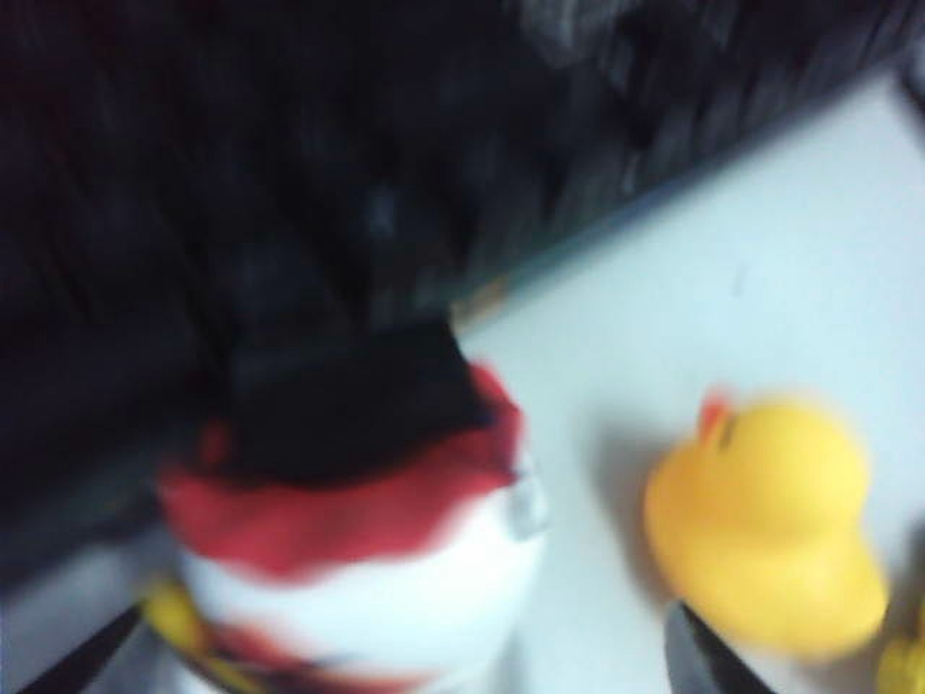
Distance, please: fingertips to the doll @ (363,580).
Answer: It's 0.012 meters.
